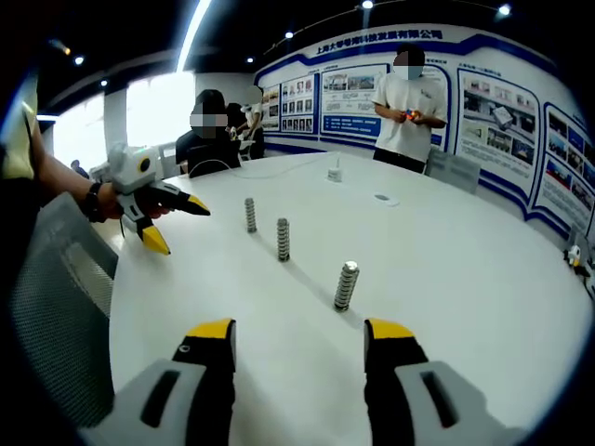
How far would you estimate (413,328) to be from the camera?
0.522ft

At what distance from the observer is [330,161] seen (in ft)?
2.957

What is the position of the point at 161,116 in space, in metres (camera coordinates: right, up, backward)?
(-3.129, 2.524, -2.997)

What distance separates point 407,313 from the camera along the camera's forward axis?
0.177 metres

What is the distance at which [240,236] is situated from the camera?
30.6cm

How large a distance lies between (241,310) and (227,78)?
215.59 inches

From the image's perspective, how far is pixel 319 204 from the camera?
425 millimetres

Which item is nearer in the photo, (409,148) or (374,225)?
(374,225)

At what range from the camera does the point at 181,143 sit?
899mm

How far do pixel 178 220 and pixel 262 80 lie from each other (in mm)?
4894

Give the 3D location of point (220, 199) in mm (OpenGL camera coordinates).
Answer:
(-198, 74, -452)

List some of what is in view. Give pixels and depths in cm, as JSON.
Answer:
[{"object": "leaning spring", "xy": [345, 284], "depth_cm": 16.9}]

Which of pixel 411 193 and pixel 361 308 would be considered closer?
pixel 361 308

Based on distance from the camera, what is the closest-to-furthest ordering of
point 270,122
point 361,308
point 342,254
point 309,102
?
point 361,308 → point 342,254 → point 309,102 → point 270,122

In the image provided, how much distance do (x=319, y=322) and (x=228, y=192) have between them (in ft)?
1.400

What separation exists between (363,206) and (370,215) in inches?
1.63

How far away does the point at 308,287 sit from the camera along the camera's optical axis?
0.217m

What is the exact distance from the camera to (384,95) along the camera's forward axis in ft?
3.626
